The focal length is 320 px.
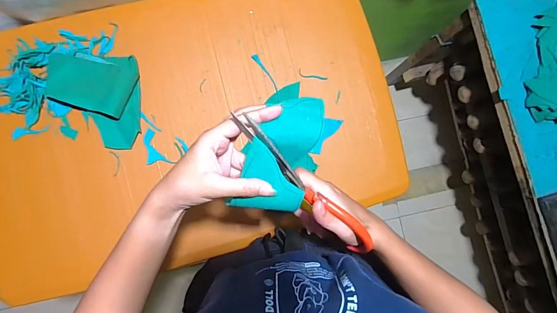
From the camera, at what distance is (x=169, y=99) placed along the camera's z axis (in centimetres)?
57.5

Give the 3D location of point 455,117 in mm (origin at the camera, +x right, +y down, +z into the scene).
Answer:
(627, -140, 1121)

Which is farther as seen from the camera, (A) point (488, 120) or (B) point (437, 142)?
(B) point (437, 142)

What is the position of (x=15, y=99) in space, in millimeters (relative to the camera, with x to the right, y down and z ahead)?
(-448, -97, 539)

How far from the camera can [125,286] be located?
0.310 meters

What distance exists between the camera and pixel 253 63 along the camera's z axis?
600mm

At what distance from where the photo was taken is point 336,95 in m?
0.610

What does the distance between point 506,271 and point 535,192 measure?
494 mm

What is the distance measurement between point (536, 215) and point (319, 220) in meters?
0.740

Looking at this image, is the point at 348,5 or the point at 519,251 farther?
the point at 519,251

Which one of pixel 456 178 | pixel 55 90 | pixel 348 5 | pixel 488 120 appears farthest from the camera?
pixel 456 178

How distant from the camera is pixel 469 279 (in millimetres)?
1340

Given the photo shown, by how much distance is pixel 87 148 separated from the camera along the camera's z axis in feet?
1.815

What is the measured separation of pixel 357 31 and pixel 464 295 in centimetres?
47.9

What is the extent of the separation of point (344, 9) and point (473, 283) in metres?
1.300

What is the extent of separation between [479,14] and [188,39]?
0.669 meters

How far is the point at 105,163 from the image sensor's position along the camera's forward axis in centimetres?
54.9

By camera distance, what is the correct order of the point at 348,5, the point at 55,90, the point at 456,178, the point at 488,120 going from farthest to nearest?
the point at 456,178, the point at 488,120, the point at 348,5, the point at 55,90

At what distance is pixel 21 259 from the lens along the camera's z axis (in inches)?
19.93

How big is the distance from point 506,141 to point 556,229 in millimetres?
227

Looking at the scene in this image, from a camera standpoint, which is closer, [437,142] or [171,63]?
[171,63]

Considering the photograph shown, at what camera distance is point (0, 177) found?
1.727 ft

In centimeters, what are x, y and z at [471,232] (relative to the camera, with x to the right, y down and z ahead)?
(79.8, 31.5, 130.4)
